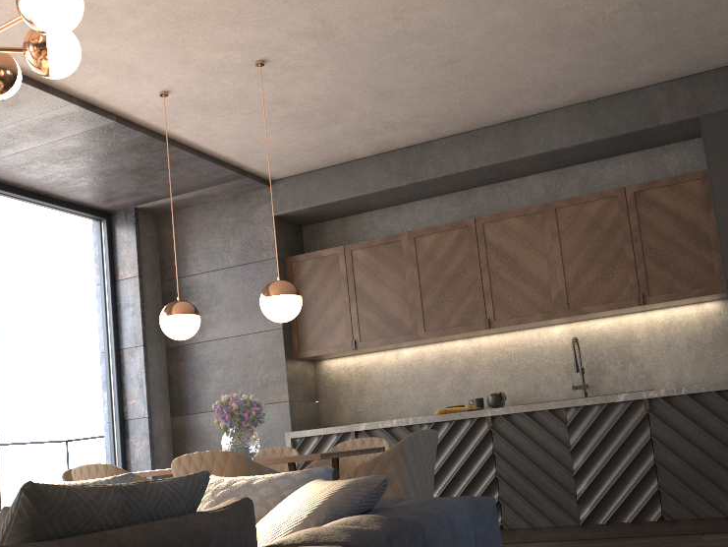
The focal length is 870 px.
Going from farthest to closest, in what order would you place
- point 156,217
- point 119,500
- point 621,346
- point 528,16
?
point 156,217
point 621,346
point 528,16
point 119,500

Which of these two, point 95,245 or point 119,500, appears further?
point 95,245

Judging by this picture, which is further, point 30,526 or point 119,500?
point 119,500

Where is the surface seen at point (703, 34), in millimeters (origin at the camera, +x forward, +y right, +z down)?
(5385, 2088, -1459)

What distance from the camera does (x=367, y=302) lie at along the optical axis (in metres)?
6.98

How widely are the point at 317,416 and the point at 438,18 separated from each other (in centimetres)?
374

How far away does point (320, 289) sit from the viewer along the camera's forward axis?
718 cm

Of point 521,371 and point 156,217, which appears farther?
point 156,217

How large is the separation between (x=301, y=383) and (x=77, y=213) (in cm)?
234

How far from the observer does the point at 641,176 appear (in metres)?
6.51

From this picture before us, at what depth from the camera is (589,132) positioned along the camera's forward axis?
6.24m

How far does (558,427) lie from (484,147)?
84.7 inches

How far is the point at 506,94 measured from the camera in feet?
19.7

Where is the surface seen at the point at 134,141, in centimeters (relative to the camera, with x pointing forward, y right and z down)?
(606, -158, -90)

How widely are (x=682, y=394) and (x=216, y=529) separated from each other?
14.6 ft

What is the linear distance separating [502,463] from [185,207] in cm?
358

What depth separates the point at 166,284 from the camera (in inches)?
303

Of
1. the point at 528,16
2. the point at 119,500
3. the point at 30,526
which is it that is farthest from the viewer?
the point at 528,16

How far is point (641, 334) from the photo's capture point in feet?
20.8

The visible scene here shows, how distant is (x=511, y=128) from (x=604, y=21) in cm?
150

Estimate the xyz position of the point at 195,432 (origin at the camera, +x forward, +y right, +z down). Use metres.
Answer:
(7.37, -1.44, 1.36)

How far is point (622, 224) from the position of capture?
6.18 meters

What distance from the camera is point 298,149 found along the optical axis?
21.9 ft
